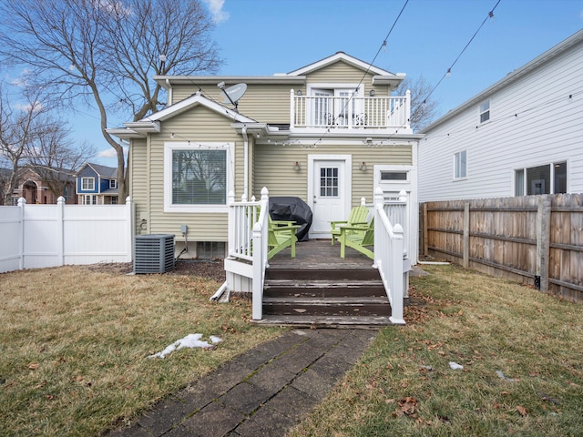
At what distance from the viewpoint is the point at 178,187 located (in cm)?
754

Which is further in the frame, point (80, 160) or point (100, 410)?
point (80, 160)

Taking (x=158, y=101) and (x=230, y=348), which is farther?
(x=158, y=101)

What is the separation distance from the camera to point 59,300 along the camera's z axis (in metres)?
4.55

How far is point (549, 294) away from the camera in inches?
198

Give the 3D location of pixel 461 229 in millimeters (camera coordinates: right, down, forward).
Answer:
(4423, 296, 7754)

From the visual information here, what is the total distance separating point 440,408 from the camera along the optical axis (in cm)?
215

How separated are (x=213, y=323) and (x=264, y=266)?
41.5 inches

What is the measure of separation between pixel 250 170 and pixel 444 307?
5.19 meters

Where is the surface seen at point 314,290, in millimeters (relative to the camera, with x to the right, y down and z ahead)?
(332, 1034, 4254)

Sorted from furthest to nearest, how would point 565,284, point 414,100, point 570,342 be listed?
point 414,100, point 565,284, point 570,342

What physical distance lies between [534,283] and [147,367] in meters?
6.32

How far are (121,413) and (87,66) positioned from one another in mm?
17987

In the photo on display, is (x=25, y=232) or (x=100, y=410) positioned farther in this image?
(x=25, y=232)

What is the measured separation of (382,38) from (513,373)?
5032 mm

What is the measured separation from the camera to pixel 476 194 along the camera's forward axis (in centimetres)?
1112

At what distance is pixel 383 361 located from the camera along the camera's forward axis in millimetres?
2809

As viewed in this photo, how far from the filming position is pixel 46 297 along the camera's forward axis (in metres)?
4.73

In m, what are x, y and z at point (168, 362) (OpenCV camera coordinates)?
(-1.13, 1.33, 2.74)

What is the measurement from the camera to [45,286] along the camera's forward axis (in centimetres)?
541

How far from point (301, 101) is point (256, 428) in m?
8.68

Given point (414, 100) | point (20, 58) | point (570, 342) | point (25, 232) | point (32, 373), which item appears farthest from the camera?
point (414, 100)

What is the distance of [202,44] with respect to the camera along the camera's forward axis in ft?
55.7
